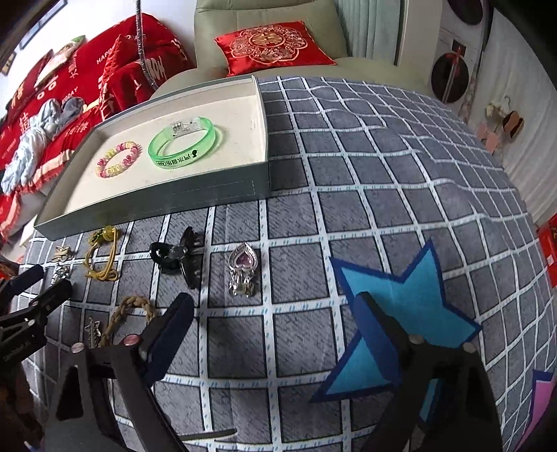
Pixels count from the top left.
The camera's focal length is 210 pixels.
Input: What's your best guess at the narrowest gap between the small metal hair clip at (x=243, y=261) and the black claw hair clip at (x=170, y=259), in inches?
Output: 0.8 inches.
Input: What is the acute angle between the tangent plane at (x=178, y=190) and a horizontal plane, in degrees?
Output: 88°.
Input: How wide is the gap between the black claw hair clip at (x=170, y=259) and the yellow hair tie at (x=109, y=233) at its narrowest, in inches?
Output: 1.6 inches.
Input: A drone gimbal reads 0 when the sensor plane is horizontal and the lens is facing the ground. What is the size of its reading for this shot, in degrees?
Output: 33°.
